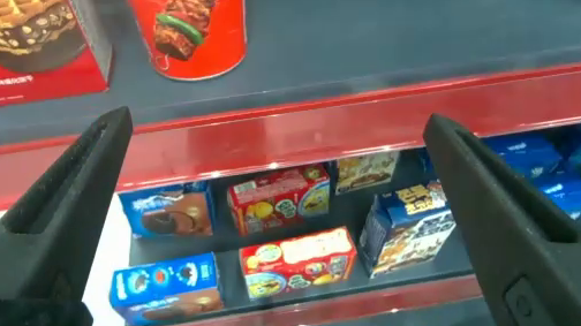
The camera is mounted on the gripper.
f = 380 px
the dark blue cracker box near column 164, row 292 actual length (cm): 13.3
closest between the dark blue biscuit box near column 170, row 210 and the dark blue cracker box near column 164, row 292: dark blue cracker box
